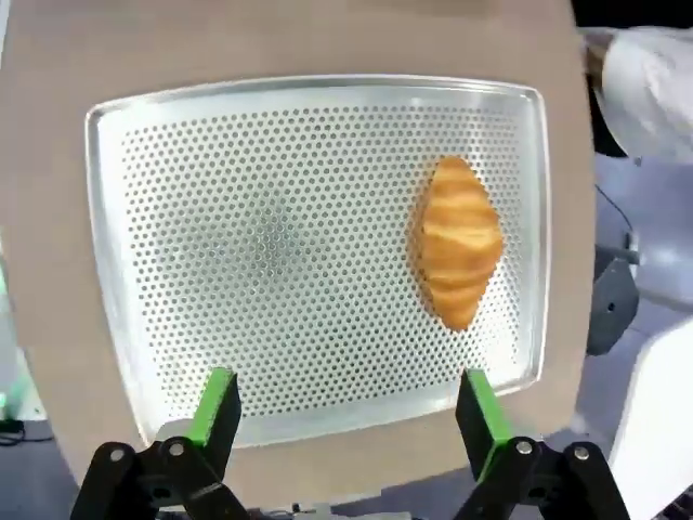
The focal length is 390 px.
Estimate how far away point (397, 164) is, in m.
0.319
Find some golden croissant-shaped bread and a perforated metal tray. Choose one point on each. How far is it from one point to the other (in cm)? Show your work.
Golden croissant-shaped bread: pixel (460, 239), depth ~ 29.3 cm
Perforated metal tray: pixel (271, 237), depth ~ 30.8 cm
Offset across the image ~ 14.7 cm
Depth offset = 30.8 - 29.3 = 1.5 cm
Straight-line distance = sqrt(offset across the image**2 + depth offset**2) = sqrt(14.7**2 + 1.5**2) = 14.8 cm
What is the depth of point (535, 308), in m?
0.374
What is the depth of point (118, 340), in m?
0.287
